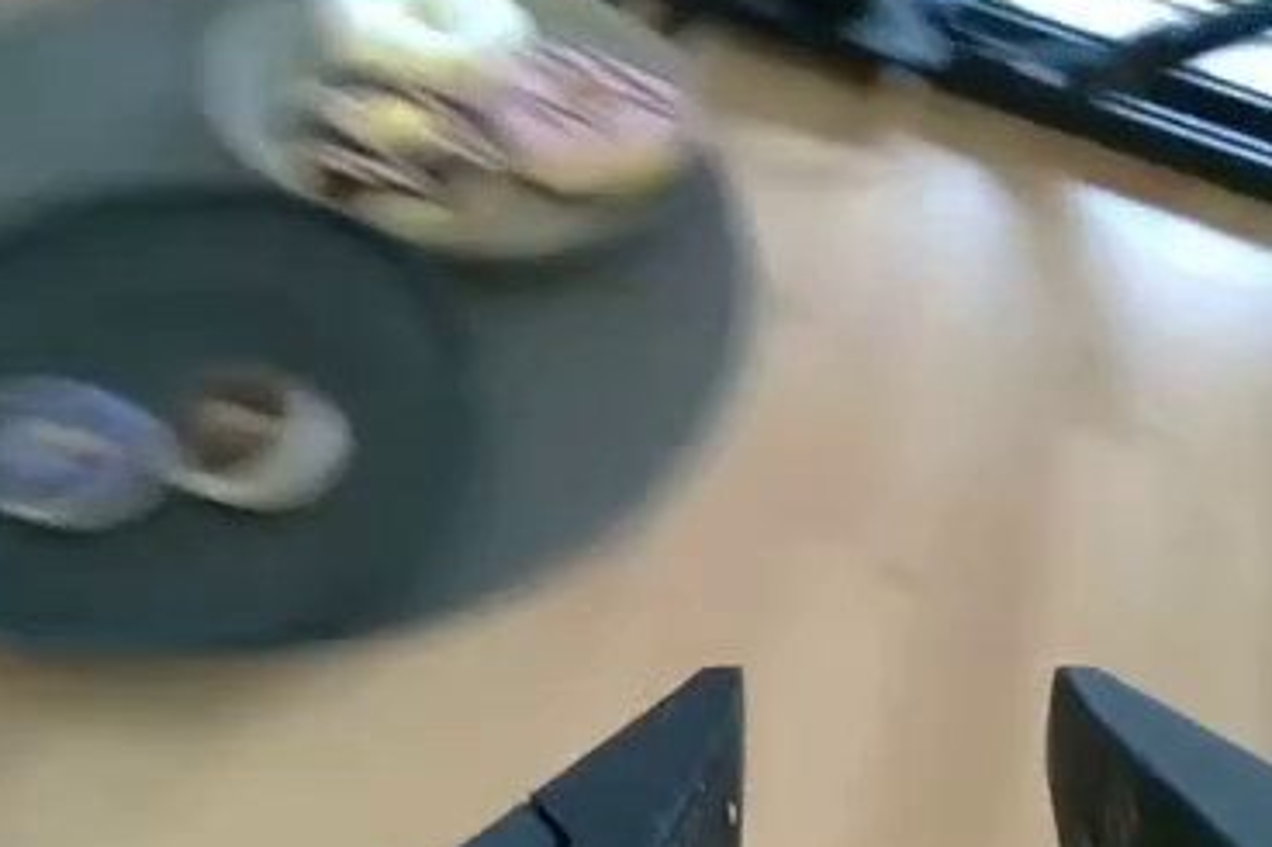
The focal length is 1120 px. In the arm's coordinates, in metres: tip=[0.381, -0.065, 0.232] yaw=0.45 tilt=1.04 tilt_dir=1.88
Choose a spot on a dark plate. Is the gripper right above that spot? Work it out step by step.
Dark plate: at (129, 292)
Where the gripper would land: below the image
Error right in the image ≈ -0.196 m
Error up in the image ≈ 0.263 m
Image right, in the arm's axes = (cos(yaw), sin(yaw)) = (cos(0.45), sin(0.45)) = (0.900, 0.435)
Image up, in the arm's axes = (-sin(yaw), cos(yaw)) = (-0.435, 0.900)
Move = error right × image right + error up × image up = -0.196 × (0.900, 0.435) + 0.263 × (-0.435, 0.900) = (-0.291, 0.151) m
New position = tip + move = (0.381, -0.065) + (-0.291, 0.151) = (0.090, 0.086) m
Length of the move = √((-0.291)² + 0.151²) = 0.328 m
Lined up (within 0.02 m)? 0.328 ≥ 0.02, so no
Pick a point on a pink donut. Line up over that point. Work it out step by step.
Pink donut: at (592, 115)
Where the gripper would land: below the image
Error right in the image ≈ -0.043 m
Error up in the image ≈ 0.383 m
Image right, in the arm's axes = (cos(yaw), sin(yaw)) = (cos(0.45), sin(0.45)) = (0.900, 0.435)
Image up, in the arm's axes = (-sin(yaw), cos(yaw)) = (-0.435, 0.900)
Move = error right × image right + error up × image up = -0.043 × (0.900, 0.435) + 0.383 × (-0.435, 0.900) = (-0.205, 0.326) m
New position = tip + move = (0.381, -0.065) + (-0.205, 0.326) = (0.176, 0.261) m
Length of the move = √((-0.205)² + 0.326²) = 0.385 m
Lined up before the move (within 0.02 m)? 0.385 ≥ 0.02, so no
